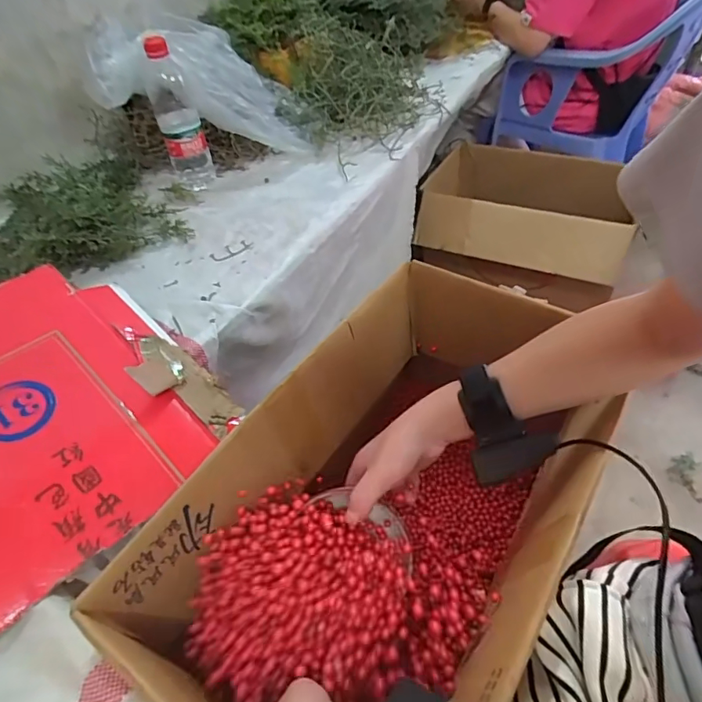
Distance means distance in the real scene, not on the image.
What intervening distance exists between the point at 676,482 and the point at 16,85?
142.2 centimetres

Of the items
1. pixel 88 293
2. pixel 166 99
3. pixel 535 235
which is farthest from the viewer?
pixel 535 235

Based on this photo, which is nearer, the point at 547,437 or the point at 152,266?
the point at 547,437

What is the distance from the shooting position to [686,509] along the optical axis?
988 millimetres

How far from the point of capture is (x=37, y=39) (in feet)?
2.485

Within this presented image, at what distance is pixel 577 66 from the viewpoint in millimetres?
1117

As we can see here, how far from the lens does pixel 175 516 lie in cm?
37.3

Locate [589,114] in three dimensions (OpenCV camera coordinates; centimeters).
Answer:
(60.4, -59.8, 122.9)

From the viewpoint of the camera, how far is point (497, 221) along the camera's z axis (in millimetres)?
1134

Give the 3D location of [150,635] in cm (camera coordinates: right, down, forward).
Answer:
(-16.7, 23.6, 40.3)

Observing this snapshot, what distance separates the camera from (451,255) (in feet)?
3.813

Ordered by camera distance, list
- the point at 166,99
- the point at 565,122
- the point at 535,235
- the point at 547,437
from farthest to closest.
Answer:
the point at 565,122
the point at 535,235
the point at 166,99
the point at 547,437

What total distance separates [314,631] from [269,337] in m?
0.440

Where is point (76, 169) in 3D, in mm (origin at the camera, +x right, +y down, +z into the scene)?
(-472, -312, 835)

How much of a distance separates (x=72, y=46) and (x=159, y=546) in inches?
32.89

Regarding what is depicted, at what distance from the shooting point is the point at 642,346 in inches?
13.57

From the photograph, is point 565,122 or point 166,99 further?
point 565,122

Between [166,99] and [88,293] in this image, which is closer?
[88,293]

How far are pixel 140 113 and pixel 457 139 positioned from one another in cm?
86.7

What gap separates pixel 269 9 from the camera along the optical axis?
921mm

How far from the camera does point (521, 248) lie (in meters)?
1.124

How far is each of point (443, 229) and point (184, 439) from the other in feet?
2.858

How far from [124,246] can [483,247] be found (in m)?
0.789
